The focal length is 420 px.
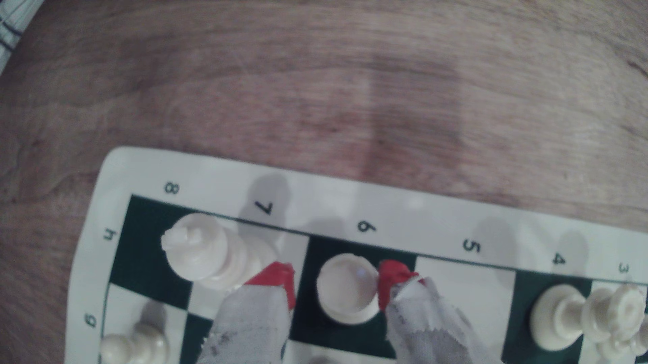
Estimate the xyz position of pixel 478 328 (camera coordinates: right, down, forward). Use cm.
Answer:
(4.8, 4.9, 13.2)

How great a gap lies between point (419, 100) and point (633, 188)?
0.111 m

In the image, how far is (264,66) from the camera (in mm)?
166

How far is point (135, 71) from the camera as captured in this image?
170 millimetres

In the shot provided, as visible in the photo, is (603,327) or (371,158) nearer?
(603,327)

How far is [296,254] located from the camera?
0.142m

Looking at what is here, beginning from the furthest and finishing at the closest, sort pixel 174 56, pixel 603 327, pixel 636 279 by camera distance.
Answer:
1. pixel 174 56
2. pixel 636 279
3. pixel 603 327

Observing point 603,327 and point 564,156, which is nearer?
point 603,327

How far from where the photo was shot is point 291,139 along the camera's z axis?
0.156 meters

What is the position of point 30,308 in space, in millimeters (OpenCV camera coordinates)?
(-150, 58, 135)

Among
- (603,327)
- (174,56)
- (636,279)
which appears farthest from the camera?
(174,56)

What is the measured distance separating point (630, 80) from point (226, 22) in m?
0.213

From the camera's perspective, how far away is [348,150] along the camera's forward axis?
15.4cm

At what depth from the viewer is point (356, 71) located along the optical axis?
164 mm

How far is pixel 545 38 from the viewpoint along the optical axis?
0.554 ft

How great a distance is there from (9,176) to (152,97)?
0.356 feet

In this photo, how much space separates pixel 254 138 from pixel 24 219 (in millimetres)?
133

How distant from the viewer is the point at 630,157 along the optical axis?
0.150 m

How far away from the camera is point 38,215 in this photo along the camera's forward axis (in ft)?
0.490

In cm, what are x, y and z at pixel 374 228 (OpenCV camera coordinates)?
(1.2, 1.3, 14.4)

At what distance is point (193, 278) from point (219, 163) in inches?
2.79

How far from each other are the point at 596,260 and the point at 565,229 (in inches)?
0.83
